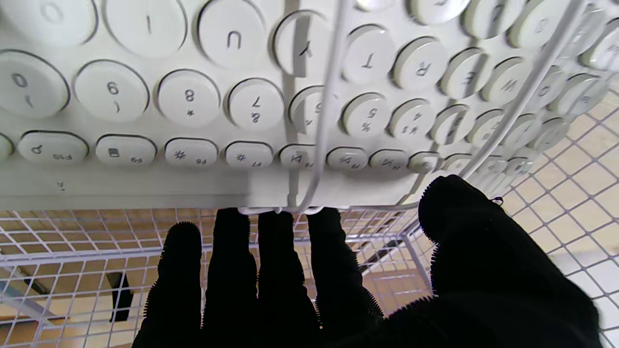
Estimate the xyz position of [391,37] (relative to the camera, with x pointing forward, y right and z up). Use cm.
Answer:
(7.3, 2.5, 3.8)

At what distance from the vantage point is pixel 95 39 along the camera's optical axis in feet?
0.199

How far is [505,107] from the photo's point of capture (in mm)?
98

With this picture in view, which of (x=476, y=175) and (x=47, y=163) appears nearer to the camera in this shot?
(x=47, y=163)

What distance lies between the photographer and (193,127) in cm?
7.8

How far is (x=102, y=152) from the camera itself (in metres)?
0.079

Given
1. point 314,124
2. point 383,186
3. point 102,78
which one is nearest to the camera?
point 102,78

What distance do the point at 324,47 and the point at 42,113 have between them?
7.7 cm

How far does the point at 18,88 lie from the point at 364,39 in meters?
0.089

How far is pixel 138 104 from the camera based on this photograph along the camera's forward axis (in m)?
0.070

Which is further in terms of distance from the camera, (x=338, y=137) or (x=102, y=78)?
(x=338, y=137)

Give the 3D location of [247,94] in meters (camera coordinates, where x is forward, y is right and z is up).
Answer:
(0.075, -0.015, 0.023)

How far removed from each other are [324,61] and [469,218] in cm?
6.1

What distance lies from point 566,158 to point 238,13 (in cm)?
35.2

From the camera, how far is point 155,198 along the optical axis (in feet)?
0.315

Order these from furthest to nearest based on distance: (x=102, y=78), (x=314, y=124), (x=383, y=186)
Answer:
(x=383, y=186), (x=314, y=124), (x=102, y=78)

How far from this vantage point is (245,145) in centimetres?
8.6

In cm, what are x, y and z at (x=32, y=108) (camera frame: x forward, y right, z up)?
(6.6, -6.8, 1.7)

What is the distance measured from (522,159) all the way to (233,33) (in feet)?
0.460

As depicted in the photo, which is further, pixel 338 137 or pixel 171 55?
pixel 338 137

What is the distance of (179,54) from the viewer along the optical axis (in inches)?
2.61

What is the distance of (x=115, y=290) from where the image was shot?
271mm

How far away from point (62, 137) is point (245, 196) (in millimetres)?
57
